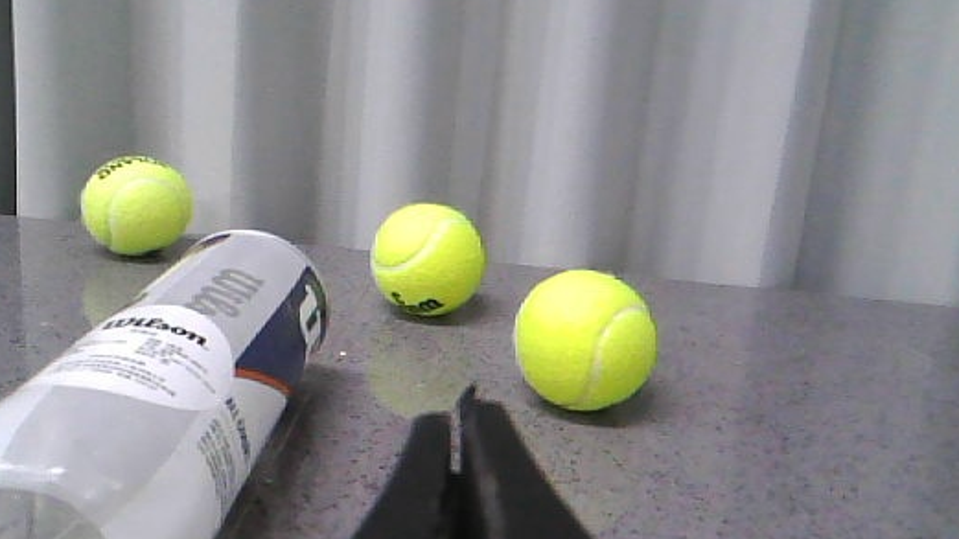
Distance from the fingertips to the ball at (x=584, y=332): 0.295m.
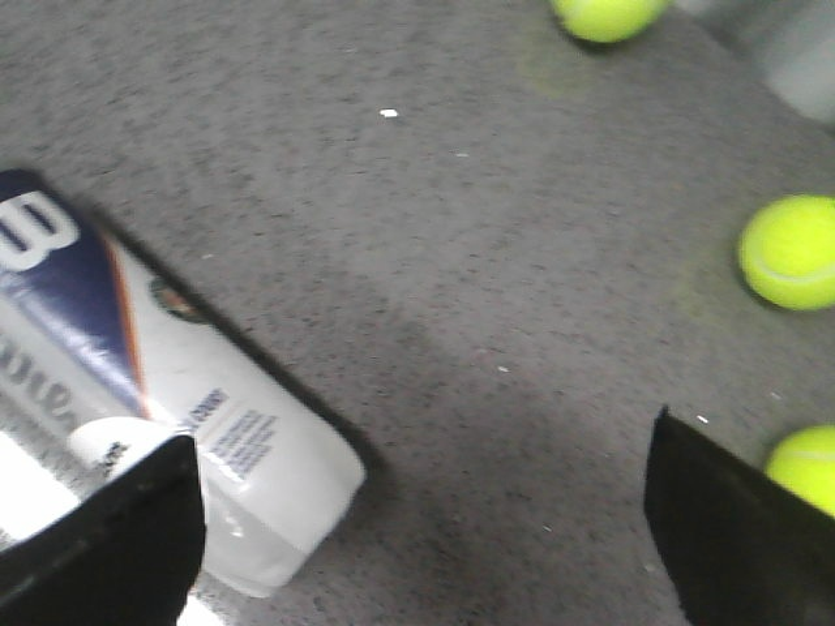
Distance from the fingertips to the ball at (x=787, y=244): 0.328m.
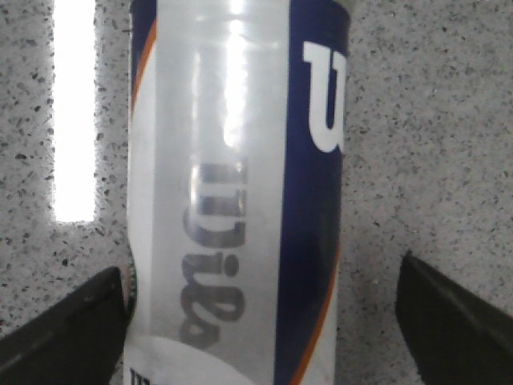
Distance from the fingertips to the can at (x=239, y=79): 0.063m.
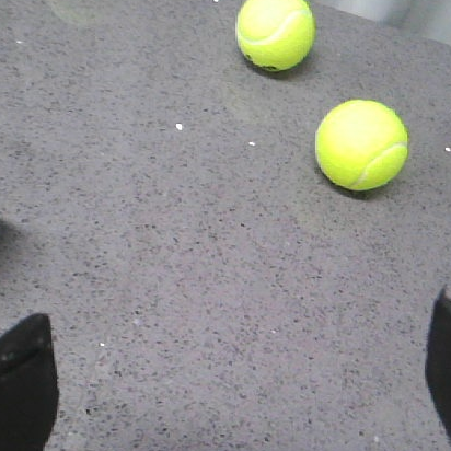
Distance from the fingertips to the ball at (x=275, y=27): 0.368m.
